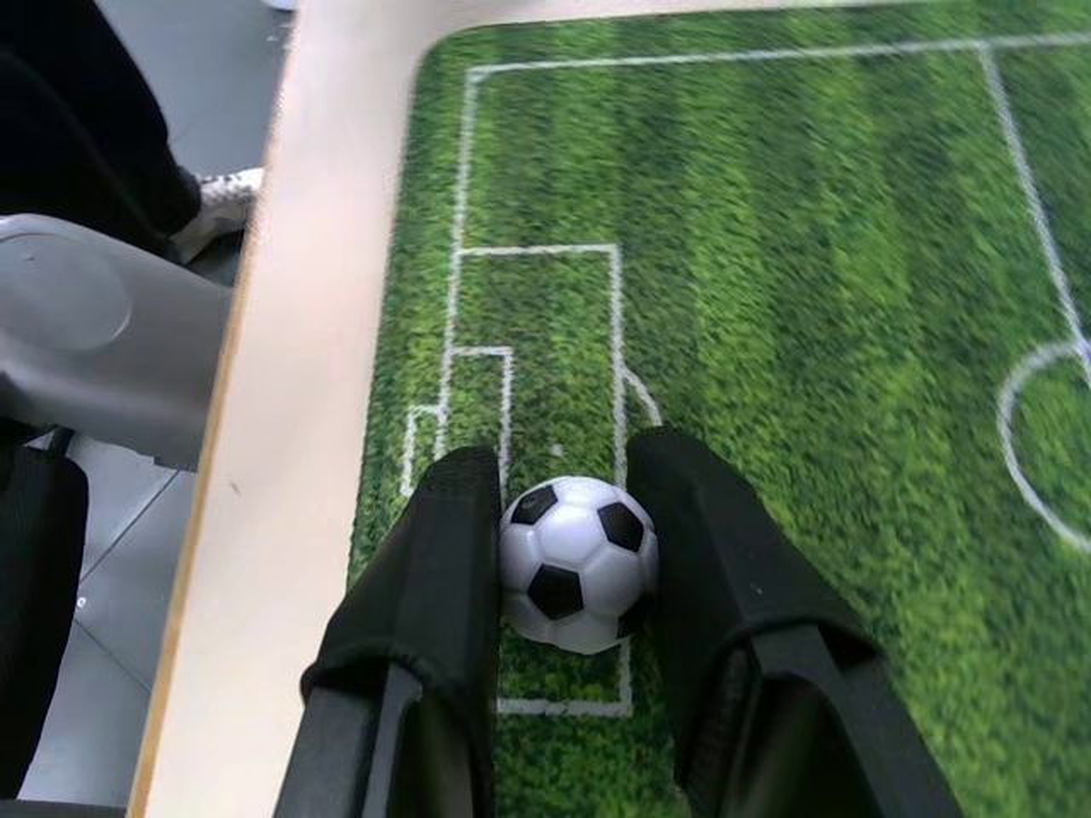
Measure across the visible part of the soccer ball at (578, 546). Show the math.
Physical span ≈ 2.1 cm
Endpoints: (578, 476), (578, 653)
Apparent span = 653 - 476 = 177 px
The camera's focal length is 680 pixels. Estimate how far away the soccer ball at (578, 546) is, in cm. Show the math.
Distance from the camera = focal length * physical span / apparent span = 680 * 2.1 / 177 = 8.1 cm
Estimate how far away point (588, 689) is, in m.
0.092
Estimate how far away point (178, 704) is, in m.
0.102
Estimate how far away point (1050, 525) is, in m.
0.095
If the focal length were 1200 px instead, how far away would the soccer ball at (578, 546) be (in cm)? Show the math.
Distance from the camera = focal length * physical span / apparent span = 1200 * 2.1 / 177 = 14.2 cm
